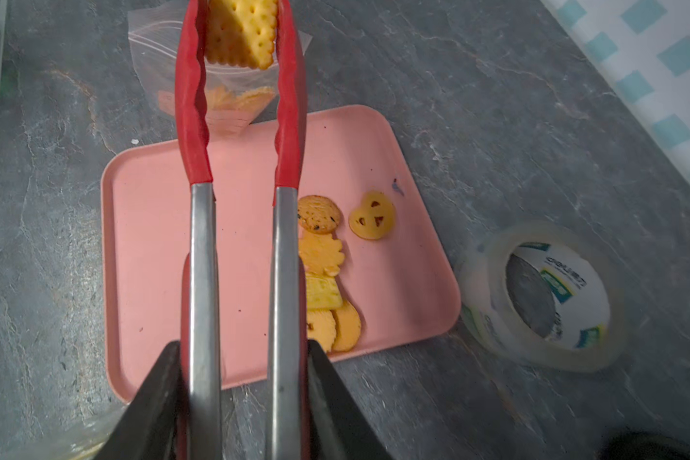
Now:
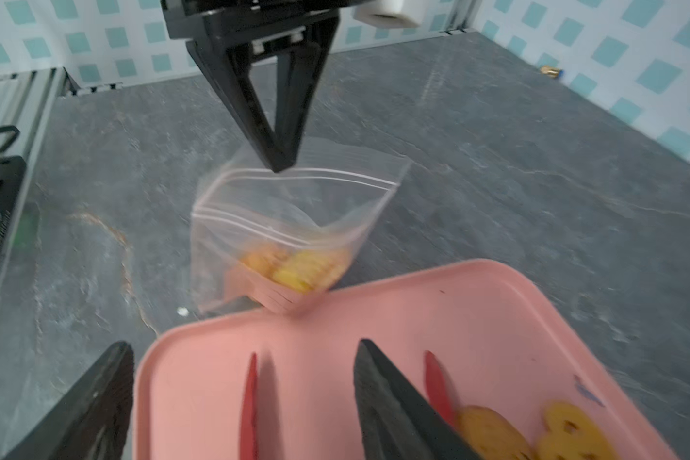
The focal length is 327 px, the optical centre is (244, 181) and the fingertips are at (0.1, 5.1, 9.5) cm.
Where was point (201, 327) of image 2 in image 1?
[146, 148]
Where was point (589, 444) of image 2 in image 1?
[382, 212]
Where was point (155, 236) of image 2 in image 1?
[113, 88]
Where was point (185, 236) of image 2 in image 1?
[136, 87]
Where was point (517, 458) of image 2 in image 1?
[326, 218]
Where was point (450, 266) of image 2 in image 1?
[334, 109]
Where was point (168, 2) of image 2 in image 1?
out of view
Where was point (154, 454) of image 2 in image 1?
[116, 220]
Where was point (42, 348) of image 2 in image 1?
[36, 164]
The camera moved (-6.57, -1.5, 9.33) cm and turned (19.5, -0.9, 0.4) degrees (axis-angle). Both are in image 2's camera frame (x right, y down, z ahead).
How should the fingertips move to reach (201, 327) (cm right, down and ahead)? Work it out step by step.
Match in image 1: (146, 148)
Lens distortion: small, but non-square pixels can throw off triangulation
Estimated depth ~ 24.2 cm
Right of the camera ~ -3.2 cm
Down from the camera ~ 10.1 cm
From the fingertips = (right, down, depth) - fingertips = (-3.2, 10.1, 24.2) - (0.1, 5.1, 9.5) = (-3.3, 5.0, 14.7) cm
Between the fingers? no
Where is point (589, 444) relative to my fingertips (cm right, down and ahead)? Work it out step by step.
Match in image 1: (382, 212)
Lens distortion: small
Corrected for the turn = (382, 212) rotated by (-19.5, 0.9, -0.4) degrees = (403, 332)
Shift in x = 403 - 589 = -186 px
Pixels from centre = 403 - 244 = 159 px
Depth = (focal length * move right - pixels from centre * move ahead) / shift = (327 * (-6.57) - 159 * 9.33) / (-186) = (-2148.39 - 1483.47) / (-186) = -3631.86 / (-186) = 19.5 cm
Right of the camera ~ 20.6 cm
Down from the camera ~ 14.7 cm
From the fingertips = (right, down, depth) - fingertips = (20.6, 14.7, 19.5) - (0.1, 5.1, 9.5) = (20.5, 9.6, 10.0) cm
Between the fingers? no
